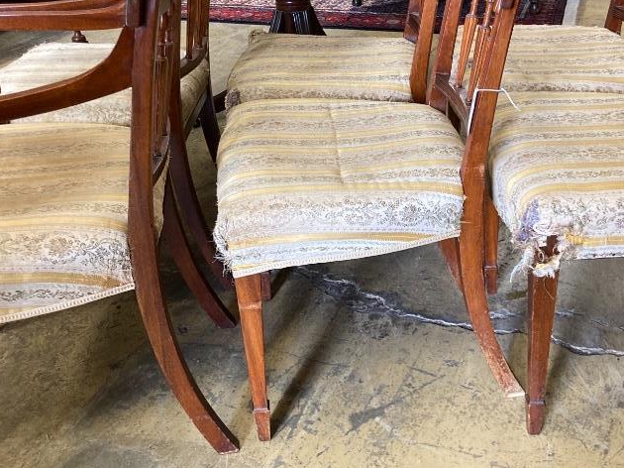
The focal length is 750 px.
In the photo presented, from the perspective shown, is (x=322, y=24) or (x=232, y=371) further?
(x=322, y=24)

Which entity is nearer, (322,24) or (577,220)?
(577,220)

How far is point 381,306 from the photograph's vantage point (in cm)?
177

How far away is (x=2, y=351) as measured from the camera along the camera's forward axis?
1724 millimetres

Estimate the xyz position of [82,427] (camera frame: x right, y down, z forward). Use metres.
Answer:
(-0.44, 0.37, 1.49)

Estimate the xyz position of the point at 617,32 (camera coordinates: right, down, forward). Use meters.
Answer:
(0.81, -0.53, 1.91)

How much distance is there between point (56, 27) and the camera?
120 cm

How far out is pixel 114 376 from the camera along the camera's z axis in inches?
63.7

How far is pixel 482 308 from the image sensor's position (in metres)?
1.46

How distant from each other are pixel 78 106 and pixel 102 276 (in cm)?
60

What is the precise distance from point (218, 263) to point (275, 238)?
65cm

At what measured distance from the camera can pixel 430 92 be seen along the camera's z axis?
164 centimetres

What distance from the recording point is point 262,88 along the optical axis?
5.51 feet

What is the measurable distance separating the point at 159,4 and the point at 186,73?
0.65 m

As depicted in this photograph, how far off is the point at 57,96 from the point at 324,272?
1.00 metres

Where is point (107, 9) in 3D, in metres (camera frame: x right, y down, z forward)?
(-0.31, -0.34, 1.12)

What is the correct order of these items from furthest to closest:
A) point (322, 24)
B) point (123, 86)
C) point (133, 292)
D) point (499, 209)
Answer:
point (322, 24) > point (133, 292) > point (499, 209) > point (123, 86)

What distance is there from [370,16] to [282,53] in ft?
6.86

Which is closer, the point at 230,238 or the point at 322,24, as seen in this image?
the point at 230,238

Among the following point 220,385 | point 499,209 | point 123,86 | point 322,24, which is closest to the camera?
point 123,86

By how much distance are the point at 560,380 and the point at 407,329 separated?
13.6 inches

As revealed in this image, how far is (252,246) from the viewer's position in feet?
4.04

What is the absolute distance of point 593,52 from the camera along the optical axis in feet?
5.67
